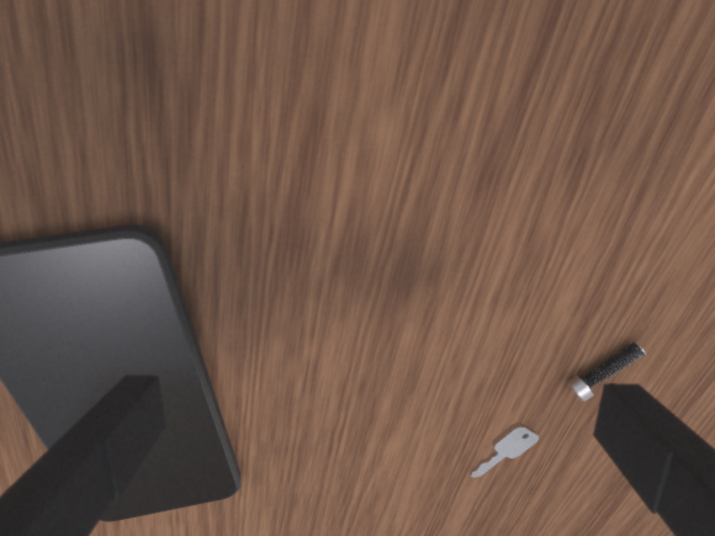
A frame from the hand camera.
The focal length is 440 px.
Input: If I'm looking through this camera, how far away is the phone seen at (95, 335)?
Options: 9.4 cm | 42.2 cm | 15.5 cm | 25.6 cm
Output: 15.5 cm
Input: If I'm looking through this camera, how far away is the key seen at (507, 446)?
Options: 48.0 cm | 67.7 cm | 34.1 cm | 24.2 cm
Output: 24.2 cm
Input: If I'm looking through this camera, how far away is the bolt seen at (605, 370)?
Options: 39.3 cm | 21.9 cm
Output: 21.9 cm
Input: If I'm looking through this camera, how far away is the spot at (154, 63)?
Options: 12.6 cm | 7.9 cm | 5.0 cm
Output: 12.6 cm
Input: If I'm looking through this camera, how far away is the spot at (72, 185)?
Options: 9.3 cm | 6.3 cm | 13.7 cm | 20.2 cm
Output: 13.7 cm
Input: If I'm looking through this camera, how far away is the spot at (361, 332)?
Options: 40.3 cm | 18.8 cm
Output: 18.8 cm
